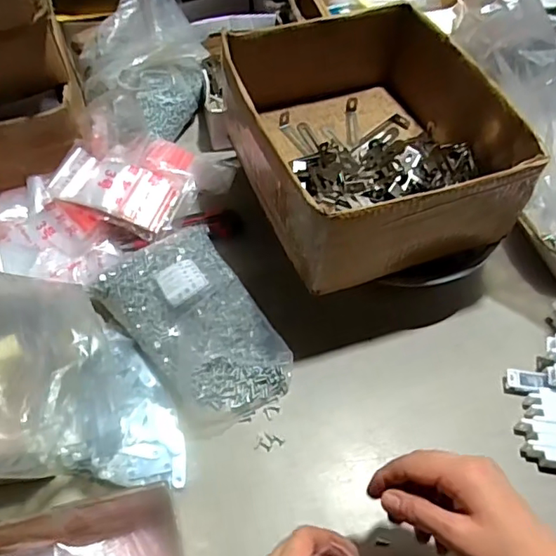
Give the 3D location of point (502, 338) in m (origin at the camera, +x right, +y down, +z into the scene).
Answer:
(0.256, 0.069, 0.625)

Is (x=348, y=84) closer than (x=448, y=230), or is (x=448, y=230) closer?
(x=448, y=230)

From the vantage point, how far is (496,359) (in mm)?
608

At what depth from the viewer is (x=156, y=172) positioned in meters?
0.727

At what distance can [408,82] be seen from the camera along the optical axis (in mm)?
704

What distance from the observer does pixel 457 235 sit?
0.595 m

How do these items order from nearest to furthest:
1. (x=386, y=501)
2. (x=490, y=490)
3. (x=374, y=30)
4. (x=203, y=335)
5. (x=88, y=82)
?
(x=490, y=490)
(x=386, y=501)
(x=203, y=335)
(x=374, y=30)
(x=88, y=82)

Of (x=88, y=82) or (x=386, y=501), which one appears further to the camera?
(x=88, y=82)

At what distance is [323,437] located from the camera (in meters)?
0.556

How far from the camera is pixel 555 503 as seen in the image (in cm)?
52.3

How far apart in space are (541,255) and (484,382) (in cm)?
17.4

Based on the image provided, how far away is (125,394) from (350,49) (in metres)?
0.489

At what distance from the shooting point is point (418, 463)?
411 millimetres

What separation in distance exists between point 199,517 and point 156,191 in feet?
1.264

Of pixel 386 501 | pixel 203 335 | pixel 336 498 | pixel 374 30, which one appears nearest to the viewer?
pixel 386 501

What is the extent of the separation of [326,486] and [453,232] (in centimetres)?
29.4

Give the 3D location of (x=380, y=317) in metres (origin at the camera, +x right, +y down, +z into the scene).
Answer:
(0.126, 0.049, 0.672)

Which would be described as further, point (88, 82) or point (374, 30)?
point (88, 82)

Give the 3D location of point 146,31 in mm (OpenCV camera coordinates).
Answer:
(-186, -348, 773)

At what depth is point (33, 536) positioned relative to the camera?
46.3 centimetres

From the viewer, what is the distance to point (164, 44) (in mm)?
766

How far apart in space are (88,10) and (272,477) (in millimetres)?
735

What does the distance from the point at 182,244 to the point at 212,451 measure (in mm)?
225
